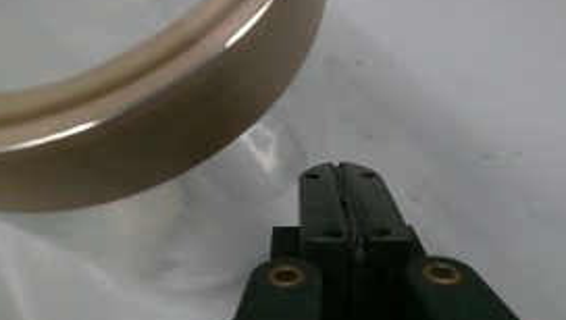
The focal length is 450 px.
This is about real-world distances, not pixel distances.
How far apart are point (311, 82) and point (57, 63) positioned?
0.10 m

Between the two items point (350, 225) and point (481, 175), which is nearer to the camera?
point (350, 225)

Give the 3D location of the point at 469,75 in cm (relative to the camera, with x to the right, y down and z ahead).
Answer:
(6.4, -2.9, 15.4)

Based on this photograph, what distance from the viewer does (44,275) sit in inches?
5.42

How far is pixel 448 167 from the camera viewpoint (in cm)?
14.1

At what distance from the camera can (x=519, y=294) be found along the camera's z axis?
0.12 m

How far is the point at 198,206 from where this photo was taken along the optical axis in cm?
14.2

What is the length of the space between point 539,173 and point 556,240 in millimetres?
21

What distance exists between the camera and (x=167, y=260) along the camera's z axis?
0.14 m

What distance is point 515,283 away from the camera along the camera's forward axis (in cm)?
12.5

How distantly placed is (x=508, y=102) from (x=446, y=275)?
102mm

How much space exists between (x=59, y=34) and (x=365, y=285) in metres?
0.16

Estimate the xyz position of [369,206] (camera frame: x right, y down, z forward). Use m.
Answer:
(0.016, 0.009, 0.084)

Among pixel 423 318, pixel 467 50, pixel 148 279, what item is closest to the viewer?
pixel 423 318

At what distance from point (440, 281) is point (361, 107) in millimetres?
94

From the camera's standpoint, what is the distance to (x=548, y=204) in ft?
0.44

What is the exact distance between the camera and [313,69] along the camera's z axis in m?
0.16

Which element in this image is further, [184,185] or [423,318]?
[184,185]

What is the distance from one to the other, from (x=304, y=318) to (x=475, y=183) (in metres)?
0.10

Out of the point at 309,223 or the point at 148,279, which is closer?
the point at 309,223

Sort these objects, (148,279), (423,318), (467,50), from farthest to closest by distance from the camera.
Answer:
(467,50) > (148,279) > (423,318)

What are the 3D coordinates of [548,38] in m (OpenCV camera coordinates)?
(0.094, -0.043, 0.158)

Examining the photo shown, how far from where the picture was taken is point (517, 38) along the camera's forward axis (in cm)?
15.9
